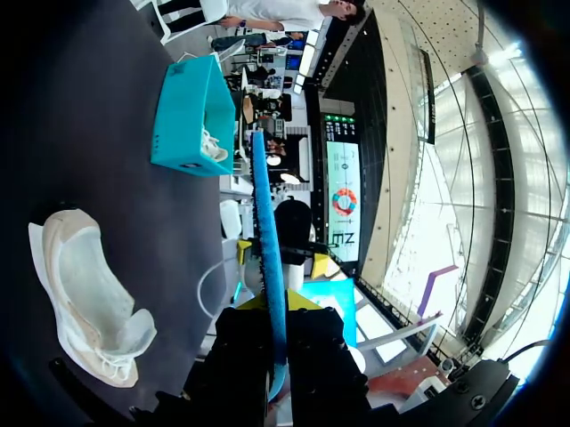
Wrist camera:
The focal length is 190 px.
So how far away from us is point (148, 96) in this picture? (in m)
0.28 m
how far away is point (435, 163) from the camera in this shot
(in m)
3.68 m
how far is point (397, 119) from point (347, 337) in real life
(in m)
5.87 m
